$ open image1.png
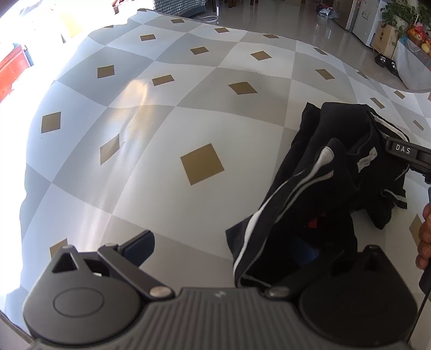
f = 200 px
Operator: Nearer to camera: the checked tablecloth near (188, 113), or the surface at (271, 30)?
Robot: checked tablecloth near (188, 113)
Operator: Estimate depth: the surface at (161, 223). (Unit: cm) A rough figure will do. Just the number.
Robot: 20
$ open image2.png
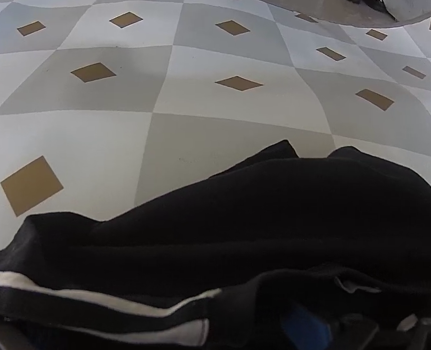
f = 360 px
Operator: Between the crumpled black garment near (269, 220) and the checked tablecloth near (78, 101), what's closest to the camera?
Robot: crumpled black garment
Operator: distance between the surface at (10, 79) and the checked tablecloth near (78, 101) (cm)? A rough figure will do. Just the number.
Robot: 14
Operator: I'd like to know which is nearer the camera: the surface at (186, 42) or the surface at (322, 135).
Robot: surface at (322, 135)
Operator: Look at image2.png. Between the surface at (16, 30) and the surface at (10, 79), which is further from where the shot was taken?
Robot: surface at (16, 30)
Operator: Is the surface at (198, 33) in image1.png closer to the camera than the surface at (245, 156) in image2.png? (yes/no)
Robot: no
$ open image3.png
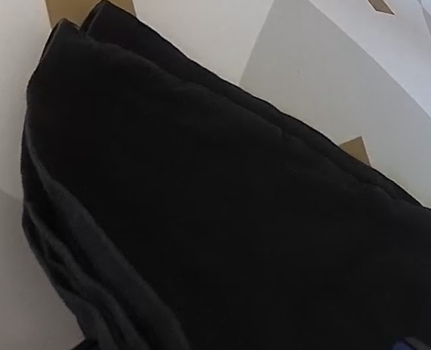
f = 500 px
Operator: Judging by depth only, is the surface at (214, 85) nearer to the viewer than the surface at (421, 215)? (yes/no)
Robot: yes
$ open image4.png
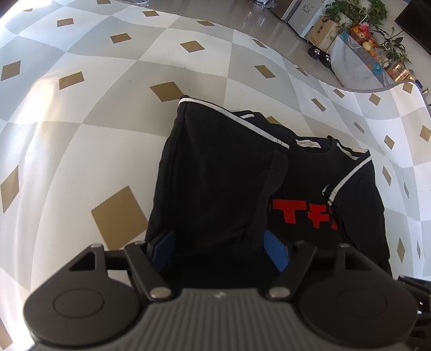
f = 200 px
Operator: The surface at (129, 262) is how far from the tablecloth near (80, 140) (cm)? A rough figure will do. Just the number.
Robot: 17
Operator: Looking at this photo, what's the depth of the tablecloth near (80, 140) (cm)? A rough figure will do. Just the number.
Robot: 18
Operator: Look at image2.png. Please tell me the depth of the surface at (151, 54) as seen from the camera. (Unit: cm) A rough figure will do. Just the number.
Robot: 45
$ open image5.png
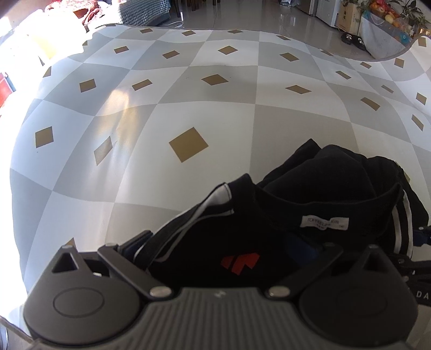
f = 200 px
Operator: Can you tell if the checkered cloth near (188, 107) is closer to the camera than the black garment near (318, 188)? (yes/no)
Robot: no
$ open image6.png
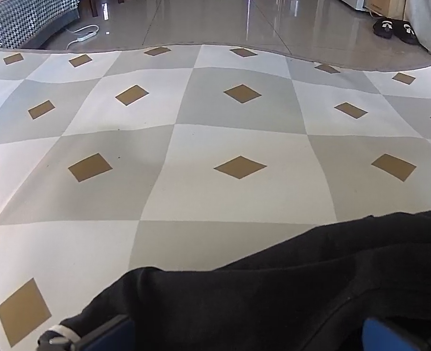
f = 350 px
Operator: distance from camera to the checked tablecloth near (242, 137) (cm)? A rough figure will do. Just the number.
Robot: 44
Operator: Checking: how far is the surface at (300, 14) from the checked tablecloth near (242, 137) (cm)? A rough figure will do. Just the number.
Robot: 194
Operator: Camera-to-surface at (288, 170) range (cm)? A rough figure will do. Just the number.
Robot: 36
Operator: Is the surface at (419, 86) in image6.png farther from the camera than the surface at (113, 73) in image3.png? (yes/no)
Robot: yes
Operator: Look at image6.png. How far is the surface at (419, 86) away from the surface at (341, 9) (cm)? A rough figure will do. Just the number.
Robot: 190
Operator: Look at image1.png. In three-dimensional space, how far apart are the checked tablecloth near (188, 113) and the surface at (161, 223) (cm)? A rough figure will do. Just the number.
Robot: 17
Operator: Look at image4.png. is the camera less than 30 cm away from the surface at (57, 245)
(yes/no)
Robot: yes
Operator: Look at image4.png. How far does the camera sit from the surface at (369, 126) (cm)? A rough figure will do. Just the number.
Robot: 54
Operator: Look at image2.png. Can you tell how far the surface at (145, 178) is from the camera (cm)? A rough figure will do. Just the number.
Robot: 27
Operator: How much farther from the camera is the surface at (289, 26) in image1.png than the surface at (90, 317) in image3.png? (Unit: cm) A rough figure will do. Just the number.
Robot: 131
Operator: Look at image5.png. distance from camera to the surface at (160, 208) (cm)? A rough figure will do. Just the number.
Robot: 22
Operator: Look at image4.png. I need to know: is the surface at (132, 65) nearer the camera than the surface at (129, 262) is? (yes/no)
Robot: no
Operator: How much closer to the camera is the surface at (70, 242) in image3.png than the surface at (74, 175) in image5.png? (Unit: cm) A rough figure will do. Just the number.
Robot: 14
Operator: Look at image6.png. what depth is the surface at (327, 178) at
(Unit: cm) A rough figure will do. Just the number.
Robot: 34
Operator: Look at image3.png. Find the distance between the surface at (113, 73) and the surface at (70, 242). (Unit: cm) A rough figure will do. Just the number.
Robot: 7
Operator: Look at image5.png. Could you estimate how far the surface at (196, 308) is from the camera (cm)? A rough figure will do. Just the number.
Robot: 5
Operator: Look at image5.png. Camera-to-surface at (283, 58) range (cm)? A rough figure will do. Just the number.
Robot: 43
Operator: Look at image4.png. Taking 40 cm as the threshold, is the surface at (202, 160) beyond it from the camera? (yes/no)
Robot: no
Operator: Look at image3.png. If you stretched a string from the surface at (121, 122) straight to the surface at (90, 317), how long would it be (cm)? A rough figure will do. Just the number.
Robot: 8
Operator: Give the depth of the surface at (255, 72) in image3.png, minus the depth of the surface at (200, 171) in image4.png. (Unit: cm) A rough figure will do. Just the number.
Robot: 6
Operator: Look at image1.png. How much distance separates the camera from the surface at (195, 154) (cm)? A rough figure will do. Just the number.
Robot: 24
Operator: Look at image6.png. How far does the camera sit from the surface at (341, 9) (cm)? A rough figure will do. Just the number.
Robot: 217
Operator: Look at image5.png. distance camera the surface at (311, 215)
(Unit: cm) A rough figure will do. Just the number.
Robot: 14
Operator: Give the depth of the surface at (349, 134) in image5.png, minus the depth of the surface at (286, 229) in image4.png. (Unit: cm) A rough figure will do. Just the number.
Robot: 7
